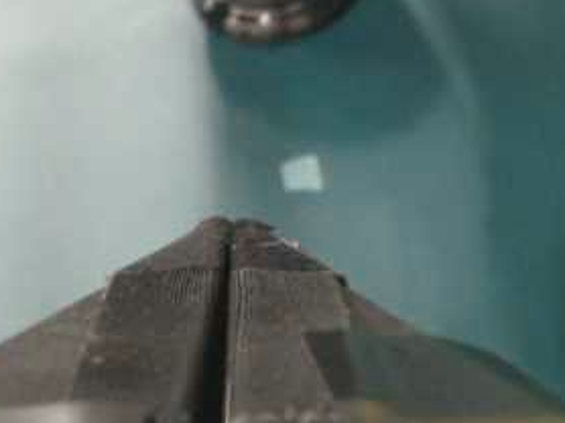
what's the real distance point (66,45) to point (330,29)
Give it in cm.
9.6 cm
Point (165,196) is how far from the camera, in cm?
41.6 cm
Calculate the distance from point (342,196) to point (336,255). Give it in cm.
2.2 cm
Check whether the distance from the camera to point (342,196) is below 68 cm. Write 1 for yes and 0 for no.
1
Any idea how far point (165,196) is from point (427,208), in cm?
8.5 cm
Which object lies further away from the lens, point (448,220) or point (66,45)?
Point (66,45)
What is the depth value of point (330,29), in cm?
44.8 cm
